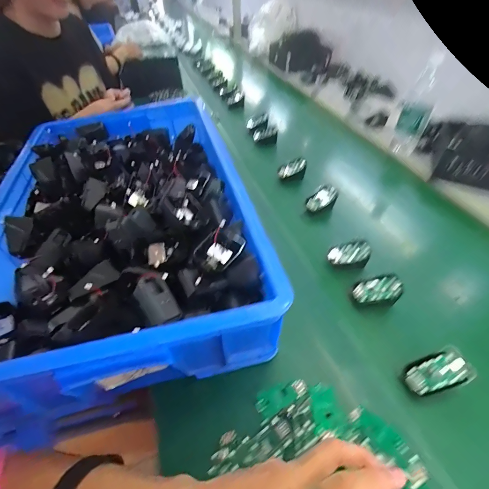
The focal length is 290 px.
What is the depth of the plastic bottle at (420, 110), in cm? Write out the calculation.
Opposite edges: (434, 51), (427, 150)
Actual span ≈ 25.9 cm
Span in the image = sqrt((434 - 427)^2 + (150 - 51)^2) = 99 px
Distance from the camera = focal length * actual span / span in the image = 290 * 25.9 / 99 = 75.9 cm
